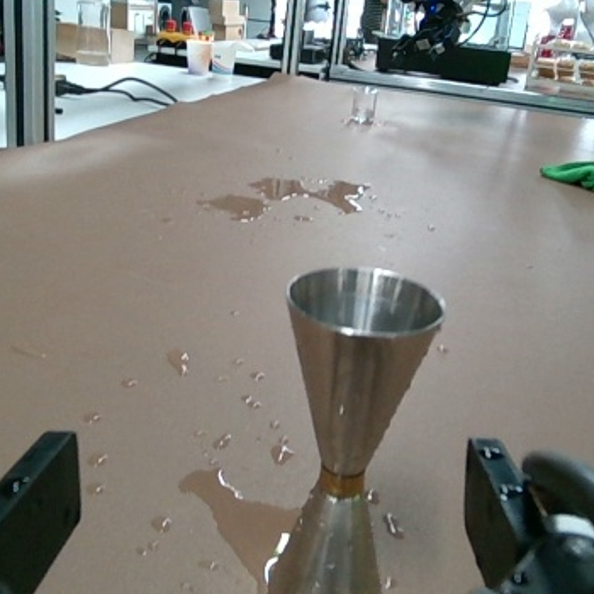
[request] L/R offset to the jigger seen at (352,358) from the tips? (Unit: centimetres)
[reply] 2.1 to the right
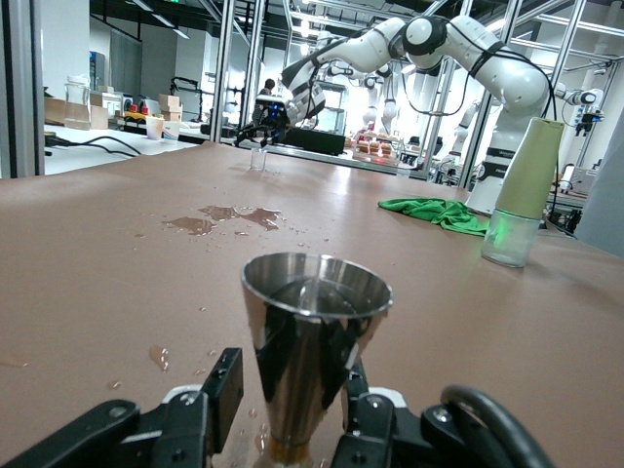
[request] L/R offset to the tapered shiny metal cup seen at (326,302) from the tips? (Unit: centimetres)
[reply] 1.4 to the right
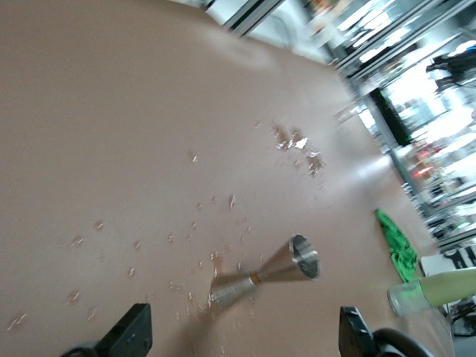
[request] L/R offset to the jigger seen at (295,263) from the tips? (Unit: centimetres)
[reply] 3.8 to the right
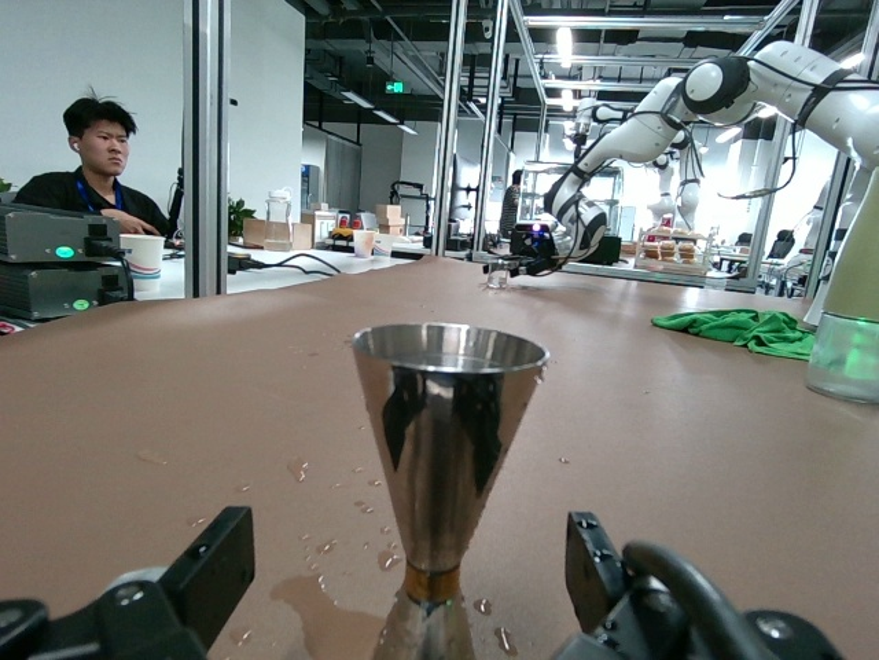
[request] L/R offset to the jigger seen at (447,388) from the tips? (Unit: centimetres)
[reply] 1.1 to the right
